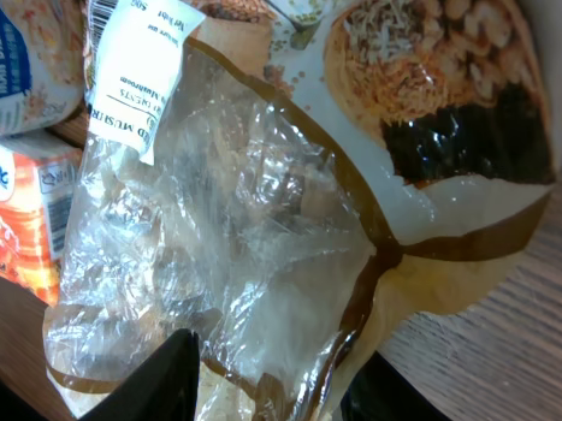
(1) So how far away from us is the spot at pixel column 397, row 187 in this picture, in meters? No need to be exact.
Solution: 0.09 meters
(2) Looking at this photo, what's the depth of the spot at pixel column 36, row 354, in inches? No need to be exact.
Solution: 10 inches
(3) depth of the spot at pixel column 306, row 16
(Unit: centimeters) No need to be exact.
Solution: 10 centimeters
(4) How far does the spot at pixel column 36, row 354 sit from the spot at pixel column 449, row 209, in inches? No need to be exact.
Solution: 11 inches
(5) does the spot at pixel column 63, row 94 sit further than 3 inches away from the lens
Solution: yes
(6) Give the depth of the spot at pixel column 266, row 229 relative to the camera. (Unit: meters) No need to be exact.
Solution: 0.10 meters
